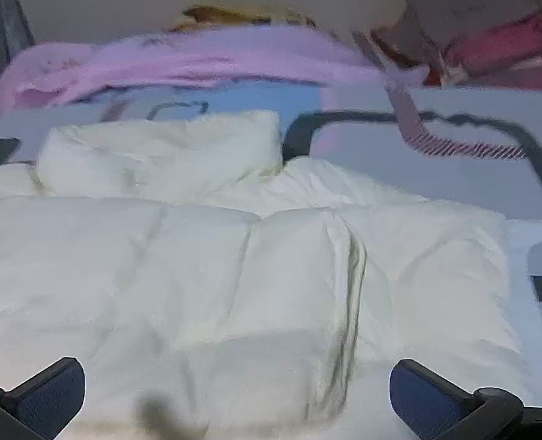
Operator: What's the distance to the cream padded garment at 177,268 from the camera position? Use a full sentence.
Robot: The distance between the lens and the cream padded garment at 177,268 is 9.2 inches.
Operator: Compared with the spot at pixel 411,256, is the spot at pixel 447,355 closer to the camera?
Robot: Yes.
Operator: Between the spot at pixel 203,212 and the spot at pixel 17,292, what's closest to the camera? Use a full sentence.
Robot: Checking the spot at pixel 203,212 against the spot at pixel 17,292, the one with less depth is the spot at pixel 17,292.
Operator: What depth does the camera see the spot at pixel 365,169 at? Use a full sentence.
Robot: The camera sees the spot at pixel 365,169 at a depth of 15.0 inches.
Operator: How far is the spot at pixel 198,405 from where the picture was taken? Use a full sentence.
Robot: The depth of the spot at pixel 198,405 is 7.0 inches.
